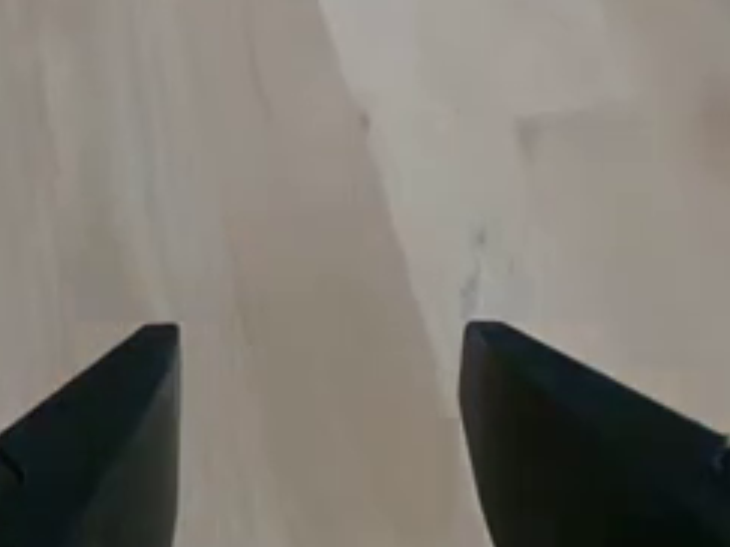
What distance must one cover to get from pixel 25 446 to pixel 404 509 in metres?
0.175

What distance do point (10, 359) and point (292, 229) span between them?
8.5 cm

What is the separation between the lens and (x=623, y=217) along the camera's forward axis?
0.956ft

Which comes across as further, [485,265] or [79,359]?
[485,265]

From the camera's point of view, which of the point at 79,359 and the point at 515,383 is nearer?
the point at 515,383

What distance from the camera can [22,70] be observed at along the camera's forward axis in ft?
0.952

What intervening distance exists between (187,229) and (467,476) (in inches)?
3.88

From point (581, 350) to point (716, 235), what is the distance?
5.8cm

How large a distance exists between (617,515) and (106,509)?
0.038 metres

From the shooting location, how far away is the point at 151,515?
3.40 inches

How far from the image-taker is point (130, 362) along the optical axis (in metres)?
0.092

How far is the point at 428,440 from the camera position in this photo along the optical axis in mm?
249

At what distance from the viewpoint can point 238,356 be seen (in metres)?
0.253

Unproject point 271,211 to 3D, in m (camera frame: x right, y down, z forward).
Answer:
(-0.027, -0.018, 0.277)

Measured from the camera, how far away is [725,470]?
0.249 feet

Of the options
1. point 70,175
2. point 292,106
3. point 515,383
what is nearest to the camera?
point 515,383

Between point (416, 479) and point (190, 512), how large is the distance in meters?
0.055

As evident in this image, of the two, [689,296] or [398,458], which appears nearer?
[398,458]

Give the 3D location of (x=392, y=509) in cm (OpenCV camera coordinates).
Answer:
(0.5, 5.5, 23.9)

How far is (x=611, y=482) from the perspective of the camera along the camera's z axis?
0.078m

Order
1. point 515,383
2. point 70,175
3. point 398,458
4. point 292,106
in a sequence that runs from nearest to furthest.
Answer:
1. point 515,383
2. point 398,458
3. point 70,175
4. point 292,106

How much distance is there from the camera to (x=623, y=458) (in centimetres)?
7.7

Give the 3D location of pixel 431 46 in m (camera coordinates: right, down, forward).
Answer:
(0.020, -0.074, 0.316)
